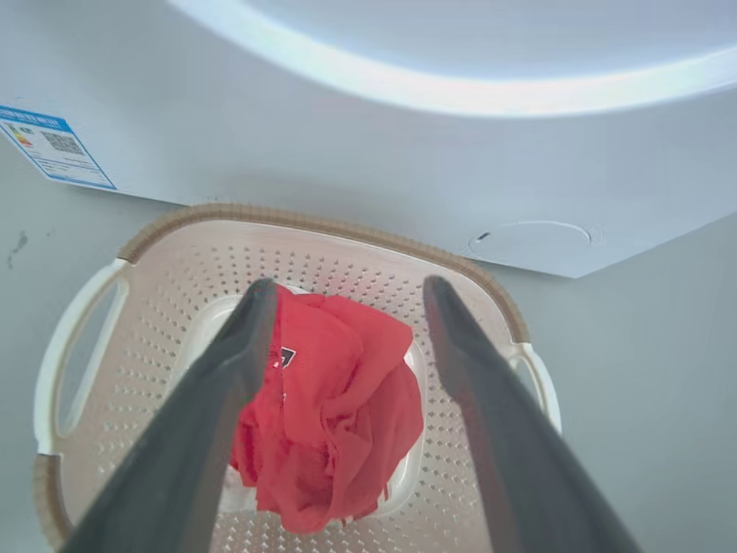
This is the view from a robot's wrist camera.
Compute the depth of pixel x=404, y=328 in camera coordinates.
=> 355 mm
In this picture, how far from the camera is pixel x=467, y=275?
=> 304 mm
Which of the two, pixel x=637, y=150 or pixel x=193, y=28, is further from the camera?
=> pixel x=637, y=150
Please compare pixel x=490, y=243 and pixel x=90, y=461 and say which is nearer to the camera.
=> pixel x=90, y=461
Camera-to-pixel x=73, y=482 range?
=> 215 mm
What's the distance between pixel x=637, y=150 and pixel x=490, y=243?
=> 169 mm
